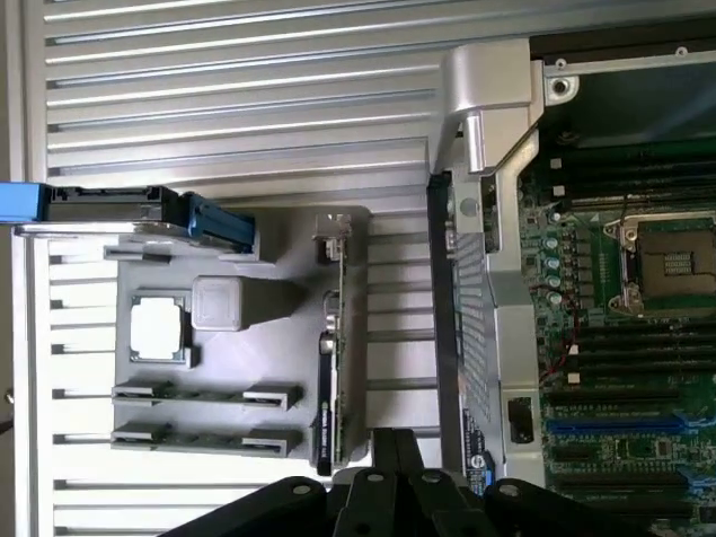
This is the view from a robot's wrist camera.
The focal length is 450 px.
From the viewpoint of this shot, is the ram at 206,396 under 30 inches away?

yes

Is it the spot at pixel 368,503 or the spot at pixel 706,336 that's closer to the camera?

the spot at pixel 368,503

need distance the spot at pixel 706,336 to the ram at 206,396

15.2 inches

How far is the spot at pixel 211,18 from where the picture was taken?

15.6 inches

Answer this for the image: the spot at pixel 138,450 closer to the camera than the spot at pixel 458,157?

no

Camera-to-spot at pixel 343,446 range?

12.1 inches

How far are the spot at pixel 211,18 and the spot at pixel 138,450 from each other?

14.9 inches

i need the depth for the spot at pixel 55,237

10.1 inches

